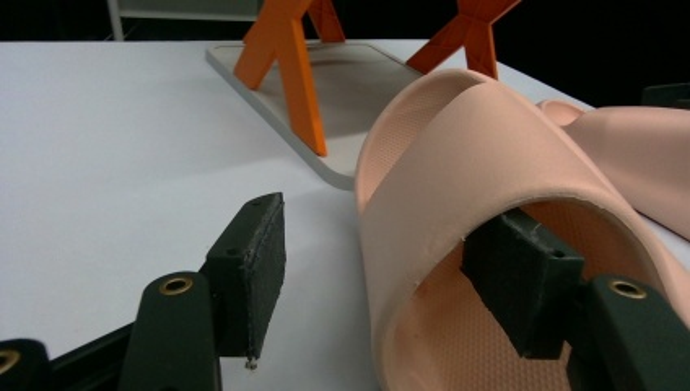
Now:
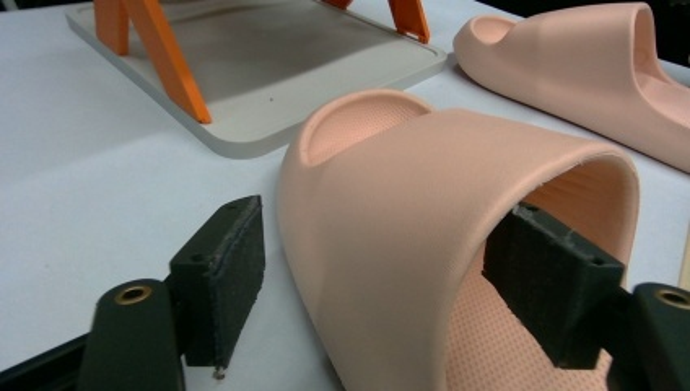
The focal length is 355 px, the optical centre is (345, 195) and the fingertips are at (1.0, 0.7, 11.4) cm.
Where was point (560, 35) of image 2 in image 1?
[628, 128]
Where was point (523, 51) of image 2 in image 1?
[590, 136]
